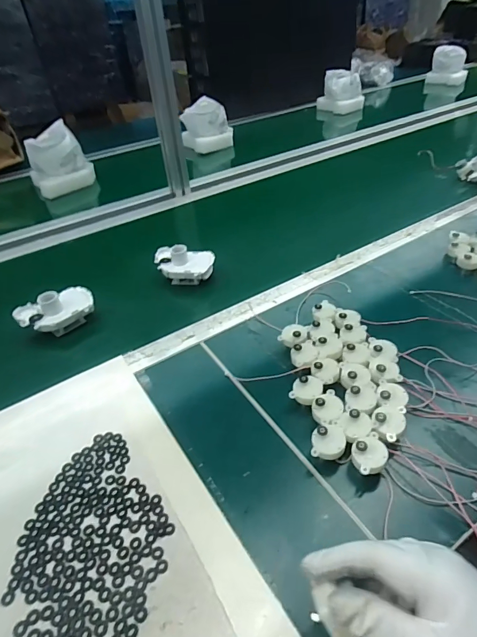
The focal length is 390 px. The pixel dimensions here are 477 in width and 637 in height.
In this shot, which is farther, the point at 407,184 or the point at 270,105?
the point at 270,105

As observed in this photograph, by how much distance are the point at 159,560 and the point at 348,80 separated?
1.518 meters

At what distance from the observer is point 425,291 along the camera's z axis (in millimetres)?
580

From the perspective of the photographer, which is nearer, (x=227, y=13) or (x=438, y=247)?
(x=438, y=247)

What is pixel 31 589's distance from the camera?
0.318 metres

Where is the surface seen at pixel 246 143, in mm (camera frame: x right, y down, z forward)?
(28, -632, 1399)

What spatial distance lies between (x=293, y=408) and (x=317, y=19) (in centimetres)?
150.0

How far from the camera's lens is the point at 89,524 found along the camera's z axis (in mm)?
355

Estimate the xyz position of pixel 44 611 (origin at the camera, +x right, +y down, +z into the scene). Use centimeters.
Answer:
(-15.4, 23.1, 30.7)

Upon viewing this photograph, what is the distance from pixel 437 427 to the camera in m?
0.407

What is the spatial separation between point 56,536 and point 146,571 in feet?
0.300

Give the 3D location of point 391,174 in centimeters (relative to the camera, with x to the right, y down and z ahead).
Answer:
(37.2, -35.0, 94.5)

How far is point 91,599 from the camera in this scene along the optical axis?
31.0 centimetres

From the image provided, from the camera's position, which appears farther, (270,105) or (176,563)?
(270,105)

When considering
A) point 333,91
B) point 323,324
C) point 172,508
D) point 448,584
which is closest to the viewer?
point 448,584

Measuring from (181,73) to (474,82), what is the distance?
1583mm

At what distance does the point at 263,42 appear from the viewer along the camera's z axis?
51.18 inches

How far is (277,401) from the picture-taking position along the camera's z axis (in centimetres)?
44.9

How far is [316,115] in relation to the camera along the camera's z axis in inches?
58.54

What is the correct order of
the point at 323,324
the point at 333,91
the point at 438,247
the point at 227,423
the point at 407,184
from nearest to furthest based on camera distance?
the point at 227,423, the point at 323,324, the point at 438,247, the point at 407,184, the point at 333,91

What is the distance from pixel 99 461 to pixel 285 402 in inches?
8.27

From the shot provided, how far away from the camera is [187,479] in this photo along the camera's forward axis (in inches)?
14.98

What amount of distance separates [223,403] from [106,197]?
89.1 centimetres
